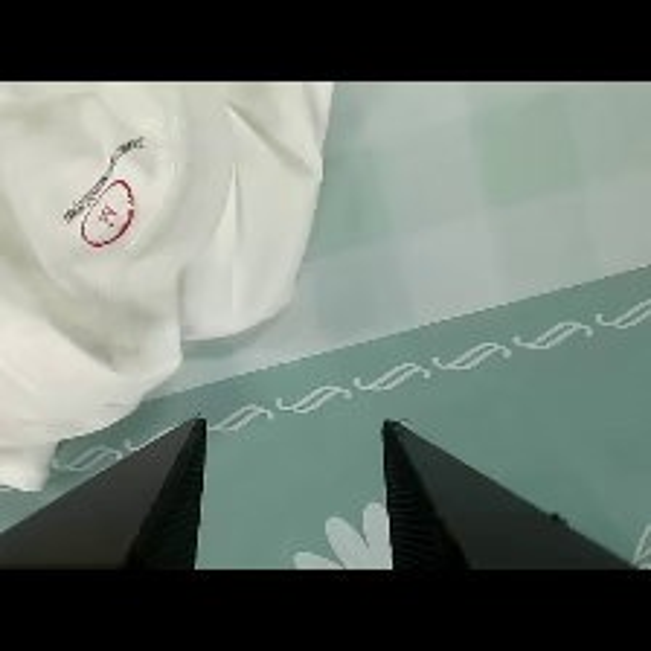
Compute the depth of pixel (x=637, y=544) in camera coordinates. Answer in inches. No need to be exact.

About 12 inches.

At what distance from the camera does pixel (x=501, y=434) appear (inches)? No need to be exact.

About 12 inches.

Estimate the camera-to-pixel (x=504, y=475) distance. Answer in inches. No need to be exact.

About 12 inches.

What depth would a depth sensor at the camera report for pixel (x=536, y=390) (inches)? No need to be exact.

About 12 inches.

